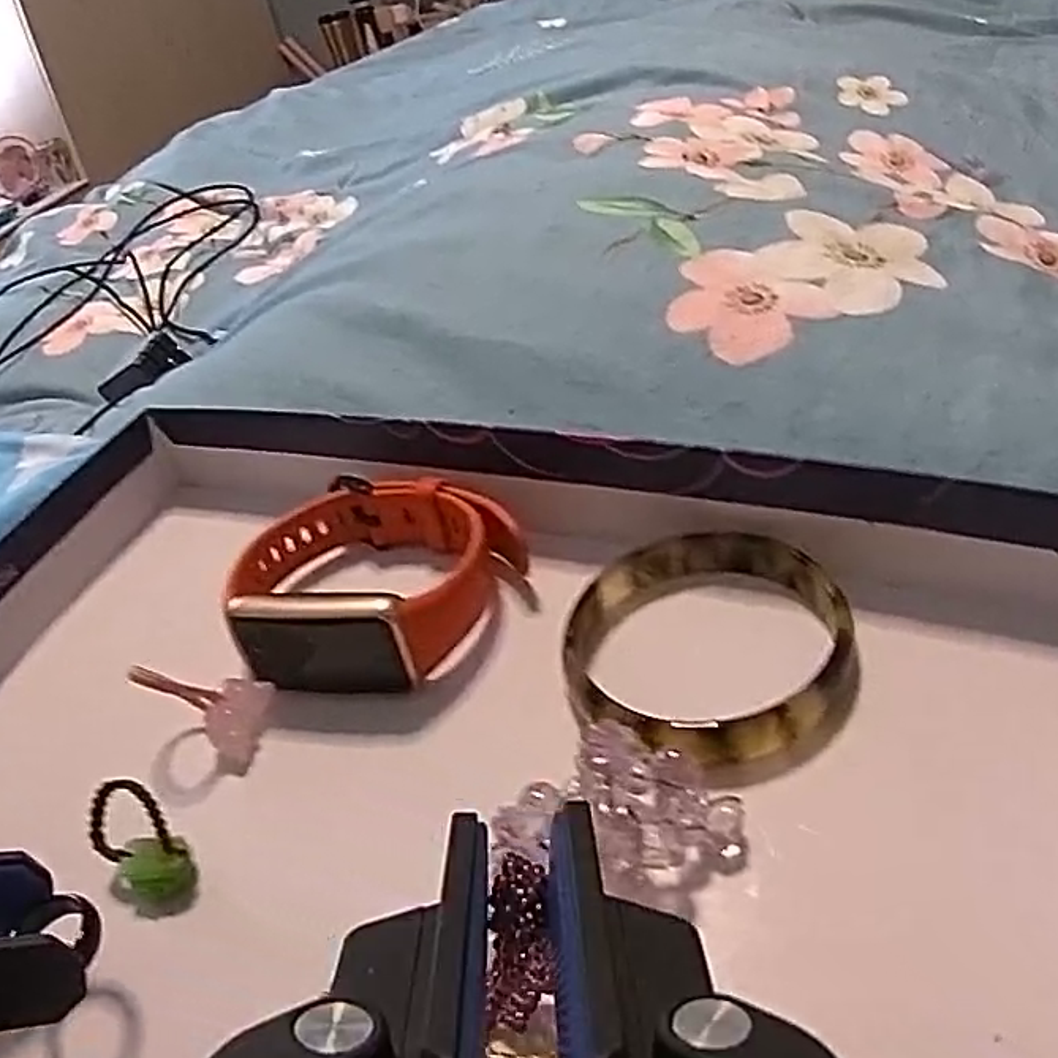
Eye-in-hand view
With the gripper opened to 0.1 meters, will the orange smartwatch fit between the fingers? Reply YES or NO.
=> YES
